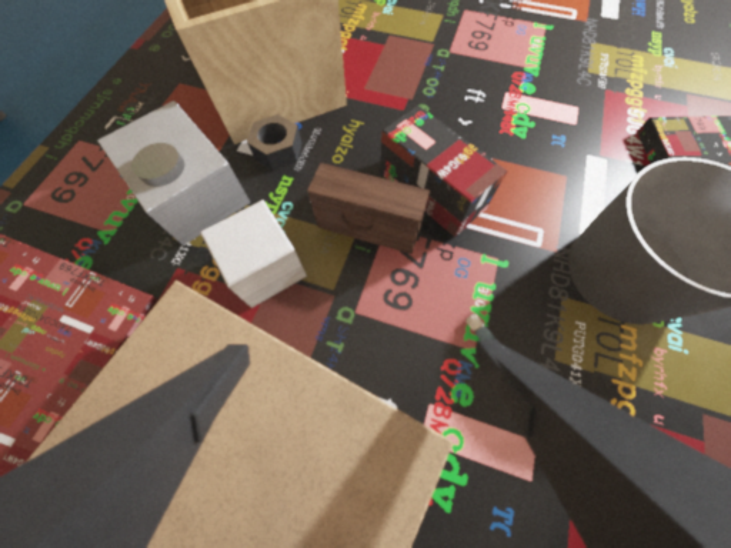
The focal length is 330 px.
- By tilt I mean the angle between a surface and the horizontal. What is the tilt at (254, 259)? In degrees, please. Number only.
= 1
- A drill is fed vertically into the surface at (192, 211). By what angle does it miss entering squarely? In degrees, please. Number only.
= 90
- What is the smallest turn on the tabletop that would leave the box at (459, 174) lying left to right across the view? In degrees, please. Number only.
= 48
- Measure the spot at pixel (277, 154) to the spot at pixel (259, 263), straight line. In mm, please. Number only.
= 97
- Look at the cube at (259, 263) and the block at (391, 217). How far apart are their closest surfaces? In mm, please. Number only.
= 23
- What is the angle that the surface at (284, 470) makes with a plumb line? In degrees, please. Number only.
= 90
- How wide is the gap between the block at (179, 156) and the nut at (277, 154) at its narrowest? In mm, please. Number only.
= 23
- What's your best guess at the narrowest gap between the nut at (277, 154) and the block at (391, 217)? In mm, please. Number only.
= 43
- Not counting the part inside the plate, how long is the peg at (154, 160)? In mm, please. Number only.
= 7
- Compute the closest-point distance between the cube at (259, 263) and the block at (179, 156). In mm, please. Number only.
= 29
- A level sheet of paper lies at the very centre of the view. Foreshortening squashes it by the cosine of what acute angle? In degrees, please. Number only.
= 23
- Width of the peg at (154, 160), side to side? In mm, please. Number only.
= 26
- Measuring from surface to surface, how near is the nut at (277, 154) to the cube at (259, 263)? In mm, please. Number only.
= 52
